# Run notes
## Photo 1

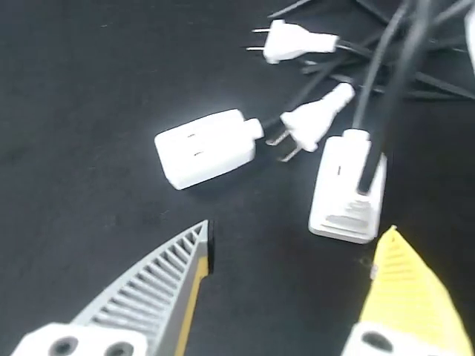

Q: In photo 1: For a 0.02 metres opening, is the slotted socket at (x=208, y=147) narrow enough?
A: Nope
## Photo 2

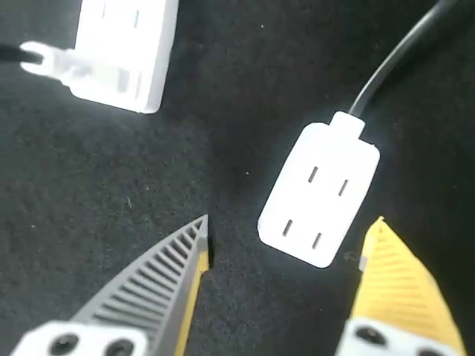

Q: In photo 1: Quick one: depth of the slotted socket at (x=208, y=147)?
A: Close to 0.174 metres.
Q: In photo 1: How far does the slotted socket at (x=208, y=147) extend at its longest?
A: About 0.057 metres, I think.
